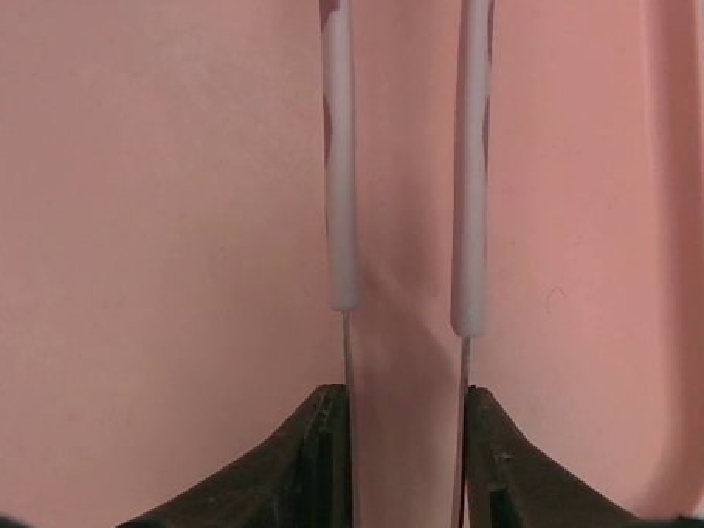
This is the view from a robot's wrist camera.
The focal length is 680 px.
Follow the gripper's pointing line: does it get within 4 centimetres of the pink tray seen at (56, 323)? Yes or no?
no
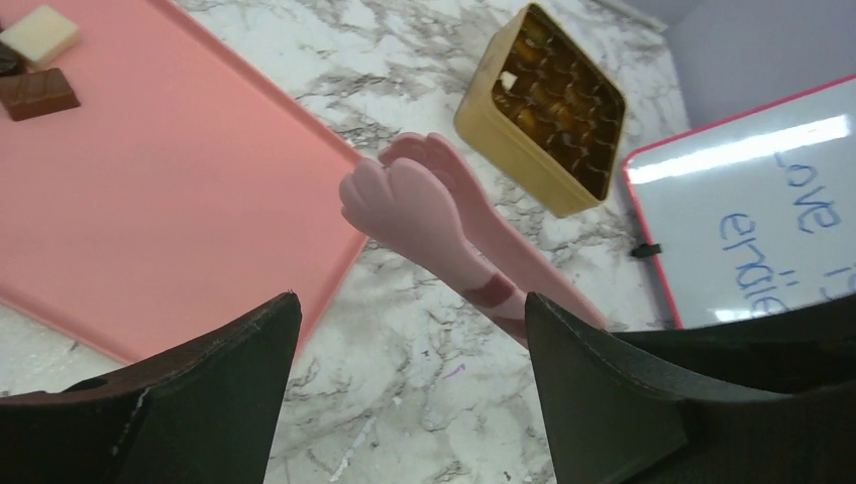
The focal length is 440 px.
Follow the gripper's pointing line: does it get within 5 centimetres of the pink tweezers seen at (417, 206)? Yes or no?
yes
